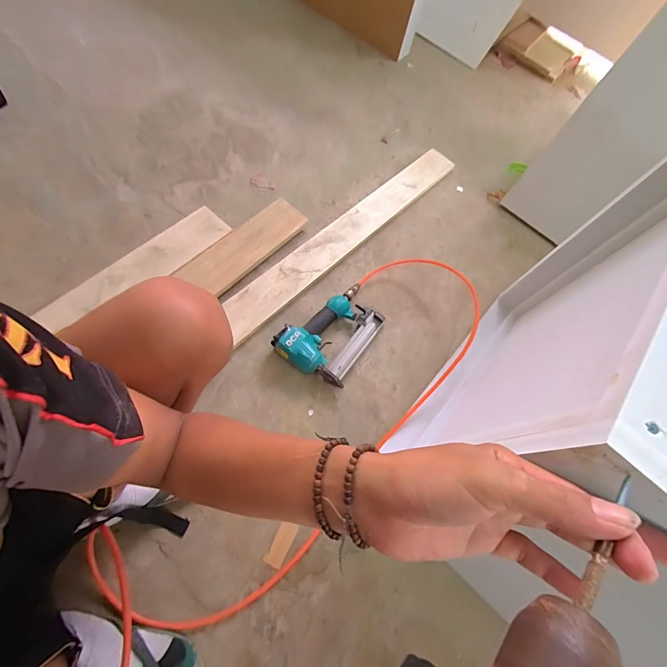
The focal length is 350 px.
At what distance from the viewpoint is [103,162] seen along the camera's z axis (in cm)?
100.3

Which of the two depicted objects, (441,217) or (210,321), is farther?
(441,217)

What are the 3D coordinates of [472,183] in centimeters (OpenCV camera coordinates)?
(47.4, -51.2, 118.6)

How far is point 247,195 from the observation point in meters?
1.02

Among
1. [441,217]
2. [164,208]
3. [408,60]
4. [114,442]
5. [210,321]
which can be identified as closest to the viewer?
[114,442]

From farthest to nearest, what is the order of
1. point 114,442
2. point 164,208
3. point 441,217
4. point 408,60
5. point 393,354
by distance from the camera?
point 408,60 > point 441,217 > point 164,208 > point 393,354 > point 114,442

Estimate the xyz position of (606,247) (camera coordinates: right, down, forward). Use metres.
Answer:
(0.510, -0.162, 0.651)

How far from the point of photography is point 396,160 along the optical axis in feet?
3.85

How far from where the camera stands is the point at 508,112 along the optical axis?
145.9 centimetres

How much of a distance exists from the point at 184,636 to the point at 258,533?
6.83 inches

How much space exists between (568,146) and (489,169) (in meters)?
0.29

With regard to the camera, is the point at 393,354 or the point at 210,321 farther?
the point at 393,354

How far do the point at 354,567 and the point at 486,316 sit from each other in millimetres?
676

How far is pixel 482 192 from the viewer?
116.7 cm

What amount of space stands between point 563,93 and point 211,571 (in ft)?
7.05

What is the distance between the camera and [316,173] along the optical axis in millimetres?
1118

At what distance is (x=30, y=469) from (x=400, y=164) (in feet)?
4.04

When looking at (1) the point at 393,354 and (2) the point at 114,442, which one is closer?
(2) the point at 114,442

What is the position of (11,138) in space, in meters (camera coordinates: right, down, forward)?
(-0.928, -0.563, 1.003)

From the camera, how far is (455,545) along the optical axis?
21.5 cm

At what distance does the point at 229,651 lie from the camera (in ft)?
1.86

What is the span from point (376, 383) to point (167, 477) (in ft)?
1.79

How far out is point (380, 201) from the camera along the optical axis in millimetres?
1023
